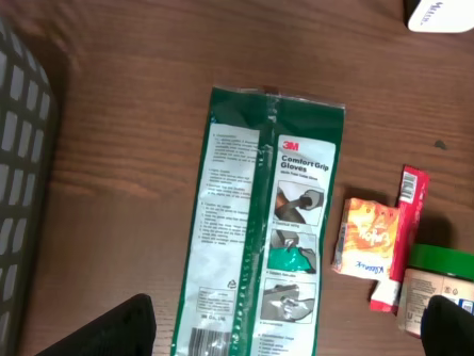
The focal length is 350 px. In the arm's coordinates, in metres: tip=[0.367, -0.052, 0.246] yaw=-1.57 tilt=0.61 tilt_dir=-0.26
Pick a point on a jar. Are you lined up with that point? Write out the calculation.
Jar: at (443, 272)
Going straight down, the gripper lands at: (239, 260)
Offset right in the image ≈ 0.180 m
Offset up in the image ≈ -0.008 m
Image right, in the arm's axes = (cos(yaw), sin(yaw)) = (cos(-1.57), sin(-1.57)) = (0.001, -1.000)
Image up, in the arm's axes = (-sin(yaw), cos(yaw)) = (1.000, 0.001)
Move = offset right × image right + offset up × image up = 0.180 × (0.001, -1.000) + (-0.008) × (1.000, 0.001) = (-0.008, -0.180) m
Goal = tip + move = (0.367, -0.052) + (-0.008, -0.180) = (0.359, -0.232) m
Length of the move = √((-0.008)² + (-0.180)²) = 0.180 m
Lined up (within 0.02 m)? 0.180 ≥ 0.02, so no
